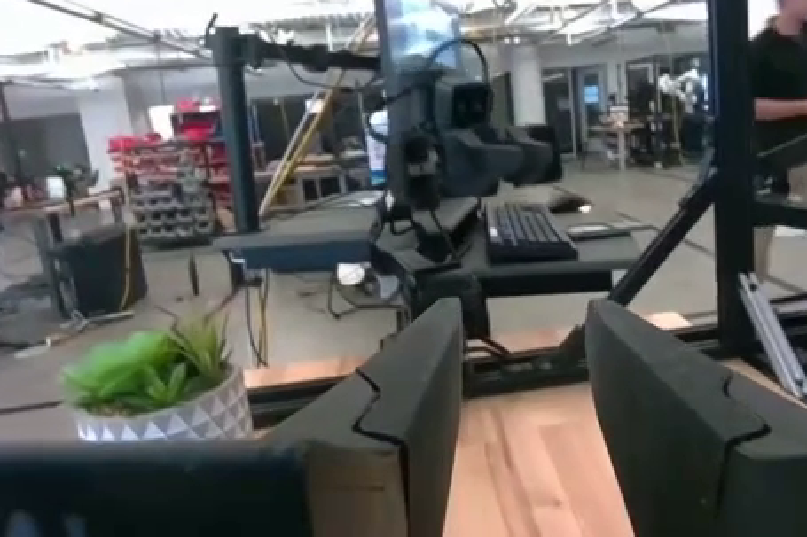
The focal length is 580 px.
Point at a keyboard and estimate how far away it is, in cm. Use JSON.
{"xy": [529, 238], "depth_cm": 103.9}
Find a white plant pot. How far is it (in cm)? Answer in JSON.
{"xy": [210, 419], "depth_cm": 47.1}
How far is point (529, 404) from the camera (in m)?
0.643
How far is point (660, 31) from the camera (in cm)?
493.4
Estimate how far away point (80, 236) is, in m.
3.849
